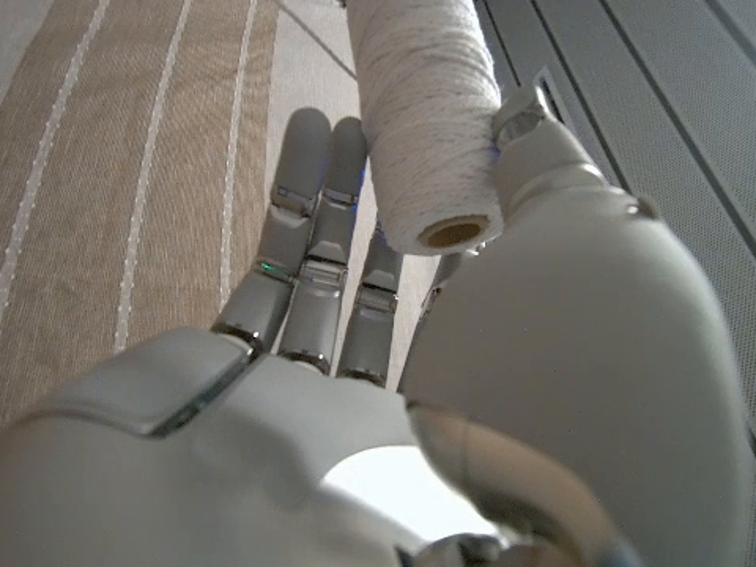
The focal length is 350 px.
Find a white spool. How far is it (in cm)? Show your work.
Pixel: (421, 55)
Opposite edges: (365, 131), (492, 113)
Size in the image = √((492 - 365)² + (131 - 113)²) = 128 px
Physical size ≈ 4.2 cm
Distance from the camera = focal length × physical size / size in the image = 350 × 4.2 / 128 = 11.5 cm
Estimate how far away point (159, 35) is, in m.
0.592
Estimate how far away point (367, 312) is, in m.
0.128
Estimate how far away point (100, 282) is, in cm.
40.6
